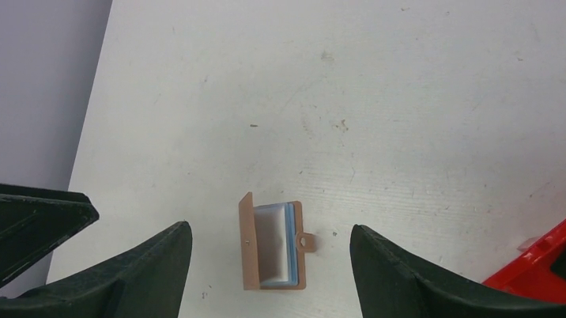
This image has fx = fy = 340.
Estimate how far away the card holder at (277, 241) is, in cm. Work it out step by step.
Real size ≈ 10.3 cm
Edge pixels: (277, 203), (277, 289)
Size in the image = 289 - 203 = 86 px
Distance = focal length × real size / size in the image = 340 × 10.3 / 86 = 40.7 cm
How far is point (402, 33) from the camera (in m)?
0.394
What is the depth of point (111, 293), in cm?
7.7
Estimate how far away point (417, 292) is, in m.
0.080
